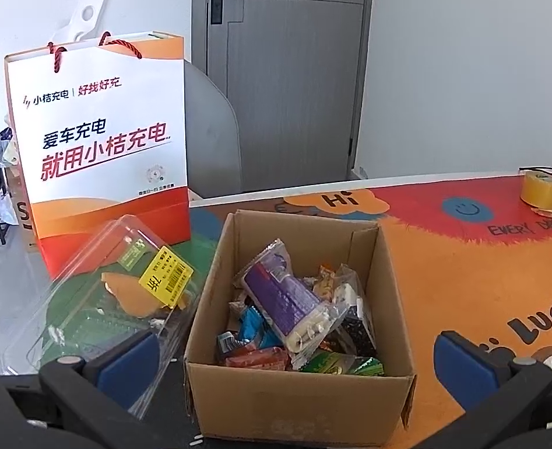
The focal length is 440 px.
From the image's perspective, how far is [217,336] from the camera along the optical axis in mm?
370

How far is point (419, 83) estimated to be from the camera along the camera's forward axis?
1703mm

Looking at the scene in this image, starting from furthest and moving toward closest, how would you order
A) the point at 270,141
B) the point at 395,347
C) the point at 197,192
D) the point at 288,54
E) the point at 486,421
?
the point at 270,141 > the point at 288,54 > the point at 197,192 > the point at 395,347 > the point at 486,421

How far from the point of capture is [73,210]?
18.31 inches

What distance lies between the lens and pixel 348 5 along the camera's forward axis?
196.1 centimetres

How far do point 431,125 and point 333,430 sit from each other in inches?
63.30

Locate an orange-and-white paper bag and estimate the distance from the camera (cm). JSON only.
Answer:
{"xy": [98, 138], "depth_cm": 45.0}

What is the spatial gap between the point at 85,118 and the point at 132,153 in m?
0.07

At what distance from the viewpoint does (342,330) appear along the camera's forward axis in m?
0.36

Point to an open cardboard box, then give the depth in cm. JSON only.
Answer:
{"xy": [296, 393], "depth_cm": 27.3}

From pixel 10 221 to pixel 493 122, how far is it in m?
2.15

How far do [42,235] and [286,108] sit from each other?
1.83m

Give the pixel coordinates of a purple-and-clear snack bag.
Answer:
(285, 301)

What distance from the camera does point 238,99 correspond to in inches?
81.06

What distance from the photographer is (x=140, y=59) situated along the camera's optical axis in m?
0.44

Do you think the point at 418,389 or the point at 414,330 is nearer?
the point at 418,389

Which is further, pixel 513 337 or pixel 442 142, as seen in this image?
pixel 442 142

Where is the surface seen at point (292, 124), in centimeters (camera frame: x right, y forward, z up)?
(8.5, 221.1, 51.9)

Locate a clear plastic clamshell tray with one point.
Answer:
[116, 290]

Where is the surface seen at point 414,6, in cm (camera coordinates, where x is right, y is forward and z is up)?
(58.4, 163.2, 93.8)

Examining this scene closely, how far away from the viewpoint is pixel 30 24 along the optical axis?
1.56 metres
